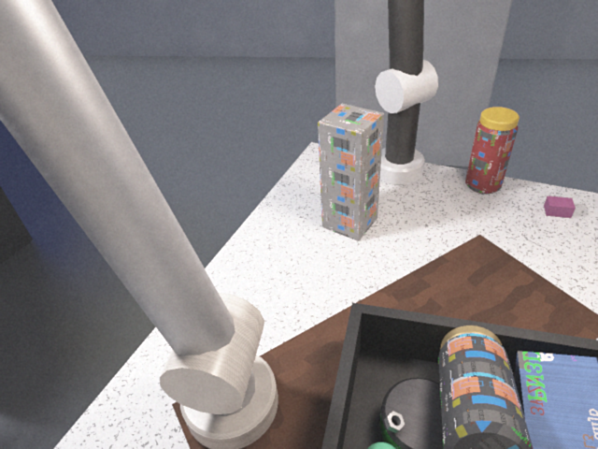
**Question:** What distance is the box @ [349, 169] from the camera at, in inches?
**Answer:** About 25.0 inches

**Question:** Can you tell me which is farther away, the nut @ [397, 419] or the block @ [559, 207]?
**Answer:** The block

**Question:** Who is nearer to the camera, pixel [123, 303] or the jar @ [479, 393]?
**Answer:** The jar @ [479, 393]

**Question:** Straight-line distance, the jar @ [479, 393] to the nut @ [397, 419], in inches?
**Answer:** About 3.9 inches

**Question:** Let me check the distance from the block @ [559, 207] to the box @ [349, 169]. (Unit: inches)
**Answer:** About 14.1 inches

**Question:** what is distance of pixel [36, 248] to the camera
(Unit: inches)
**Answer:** About 83.5 inches

